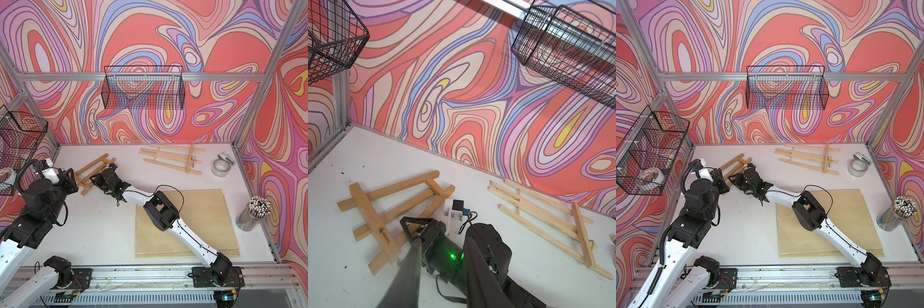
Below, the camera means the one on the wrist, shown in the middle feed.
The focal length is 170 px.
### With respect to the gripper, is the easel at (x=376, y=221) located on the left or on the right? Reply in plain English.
I'm going with left.

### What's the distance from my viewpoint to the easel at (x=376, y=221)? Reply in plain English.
Close to 361 millimetres.

